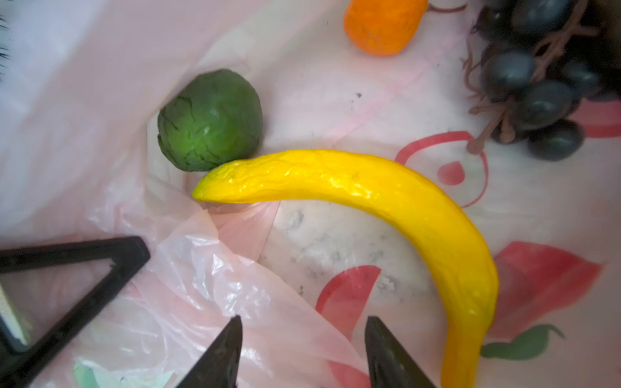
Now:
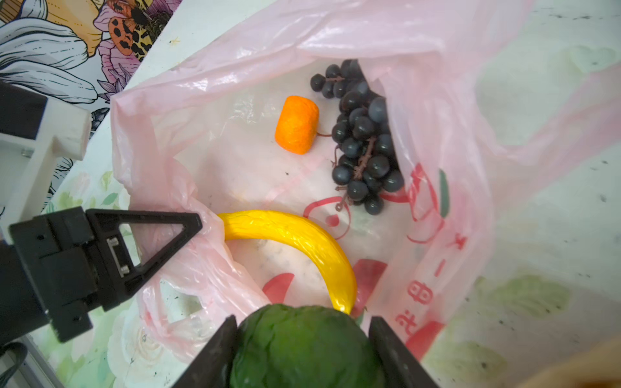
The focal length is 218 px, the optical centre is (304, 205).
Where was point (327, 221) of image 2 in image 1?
[440, 176]
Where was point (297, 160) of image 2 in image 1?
[377, 71]
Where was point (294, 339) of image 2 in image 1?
moved
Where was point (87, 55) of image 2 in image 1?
out of view
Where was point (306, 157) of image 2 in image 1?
[395, 64]
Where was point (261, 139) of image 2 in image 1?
[310, 39]
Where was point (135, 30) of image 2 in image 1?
out of view
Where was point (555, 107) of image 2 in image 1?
out of view
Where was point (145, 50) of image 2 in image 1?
out of view
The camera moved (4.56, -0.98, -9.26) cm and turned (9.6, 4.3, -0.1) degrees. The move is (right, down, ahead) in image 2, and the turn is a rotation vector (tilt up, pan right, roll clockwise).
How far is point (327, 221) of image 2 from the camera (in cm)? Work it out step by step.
Same point in image 1: (440, 176)
Lens distortion: small
Corrected for the turn = (440, 176) rotated by (-9.6, -4.3, 0.1) degrees = (417, 213)
Parallax in x = 417 - 327 = 90 px
Pixels from centre = 417 - 304 = 113 px
Depth = (focal length * move right - pixels from centre * move ahead) / parallax = (218 * 4.56 - 113 * (-9.26)) / 90 = (994.08 - (-1046.38)) / 90 = 2040.46 / 90 = 22.7 cm
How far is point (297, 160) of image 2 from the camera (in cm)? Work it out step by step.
Same point in image 1: (377, 71)
Lens distortion: small, but non-square pixels can throw off triangulation
Depth ≈ 25.2 cm
